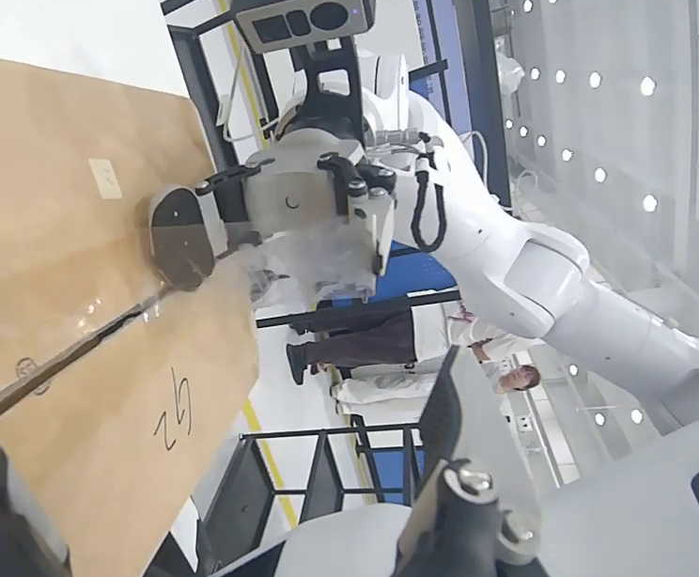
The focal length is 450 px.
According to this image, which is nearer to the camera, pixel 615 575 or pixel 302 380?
pixel 615 575

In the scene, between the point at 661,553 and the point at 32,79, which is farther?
the point at 661,553

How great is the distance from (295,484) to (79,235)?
98.00 inches

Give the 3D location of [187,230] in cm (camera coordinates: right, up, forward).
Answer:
(-8.7, 3.2, 23.7)

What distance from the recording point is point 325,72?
305mm

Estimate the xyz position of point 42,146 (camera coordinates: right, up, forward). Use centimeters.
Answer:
(-12.7, 6.2, 16.9)

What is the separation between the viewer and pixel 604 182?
5.722 metres

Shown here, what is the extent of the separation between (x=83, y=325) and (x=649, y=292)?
5705 mm

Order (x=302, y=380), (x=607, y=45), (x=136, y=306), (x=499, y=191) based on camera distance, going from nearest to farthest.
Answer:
1. (x=136, y=306)
2. (x=499, y=191)
3. (x=302, y=380)
4. (x=607, y=45)

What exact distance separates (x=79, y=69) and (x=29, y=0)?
0.076 metres

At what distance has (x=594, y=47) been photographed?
221.14 inches

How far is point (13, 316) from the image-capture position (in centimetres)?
13.8

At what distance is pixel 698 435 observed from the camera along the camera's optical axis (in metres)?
0.472

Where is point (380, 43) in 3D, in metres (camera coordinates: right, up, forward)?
(0.169, 1.442, 2.891)

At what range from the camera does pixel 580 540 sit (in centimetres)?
45.1

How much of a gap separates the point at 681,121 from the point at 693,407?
5.393 m

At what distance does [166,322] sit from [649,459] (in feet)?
1.576

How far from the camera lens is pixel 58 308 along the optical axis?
16.1 cm

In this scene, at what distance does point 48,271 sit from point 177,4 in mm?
1003

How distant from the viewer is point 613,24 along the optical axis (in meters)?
5.404

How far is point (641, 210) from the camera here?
5348 mm

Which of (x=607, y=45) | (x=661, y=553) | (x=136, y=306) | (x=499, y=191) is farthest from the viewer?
(x=607, y=45)

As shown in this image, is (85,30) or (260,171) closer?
(260,171)
